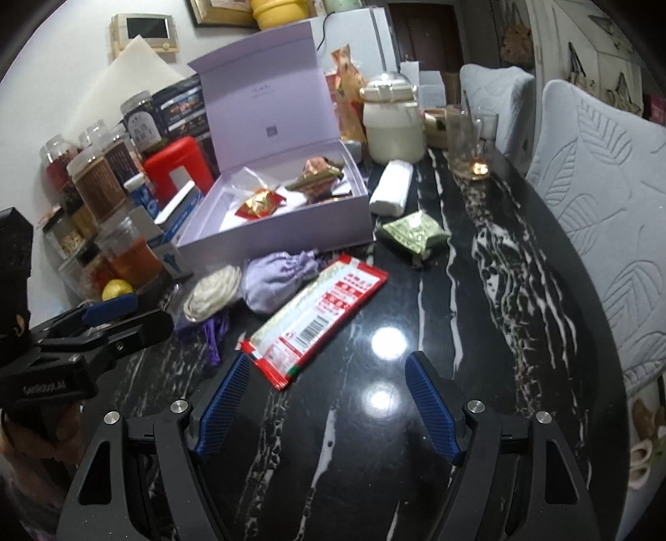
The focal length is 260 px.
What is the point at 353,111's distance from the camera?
0.360m

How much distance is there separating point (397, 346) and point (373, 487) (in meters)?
0.107

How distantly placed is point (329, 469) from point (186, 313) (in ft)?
0.681

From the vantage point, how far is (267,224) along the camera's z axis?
0.250 m

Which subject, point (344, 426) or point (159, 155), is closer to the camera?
point (344, 426)

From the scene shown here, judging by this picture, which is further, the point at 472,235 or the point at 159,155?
the point at 159,155

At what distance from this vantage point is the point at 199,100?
344mm

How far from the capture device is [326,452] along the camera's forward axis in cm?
14.4

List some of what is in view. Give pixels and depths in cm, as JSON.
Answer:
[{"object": "green packet", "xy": [411, 233], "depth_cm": 24.3}]

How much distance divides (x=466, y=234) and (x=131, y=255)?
0.421 meters

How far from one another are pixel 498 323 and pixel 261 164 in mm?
418

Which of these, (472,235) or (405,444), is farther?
(472,235)

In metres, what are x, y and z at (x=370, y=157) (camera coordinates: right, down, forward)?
(0.078, -0.227, 0.419)

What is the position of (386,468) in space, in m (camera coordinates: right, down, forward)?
(0.037, 0.117, 0.128)

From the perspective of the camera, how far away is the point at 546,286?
0.601 feet

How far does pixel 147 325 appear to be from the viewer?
0.117m

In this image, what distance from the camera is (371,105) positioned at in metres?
0.322

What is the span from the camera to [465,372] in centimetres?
15.9
